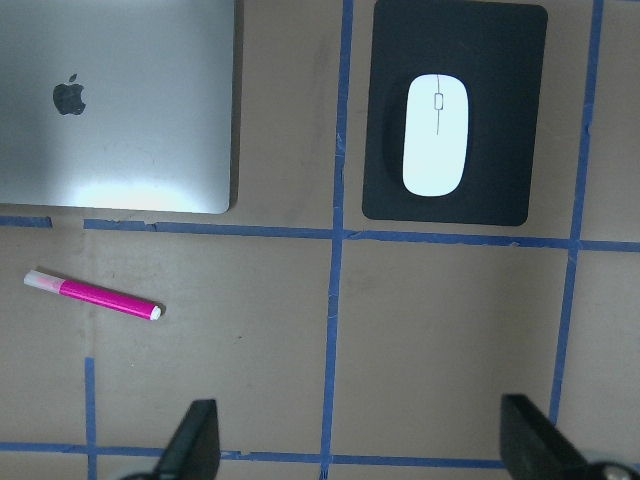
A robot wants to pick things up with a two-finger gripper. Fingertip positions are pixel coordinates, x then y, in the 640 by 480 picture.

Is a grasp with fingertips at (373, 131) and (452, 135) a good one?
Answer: No

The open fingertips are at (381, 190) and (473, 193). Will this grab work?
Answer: No

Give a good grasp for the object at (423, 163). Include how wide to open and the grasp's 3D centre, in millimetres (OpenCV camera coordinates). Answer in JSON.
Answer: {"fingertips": [[390, 134], [472, 139]], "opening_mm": 79, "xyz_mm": [105, -99, 446]}

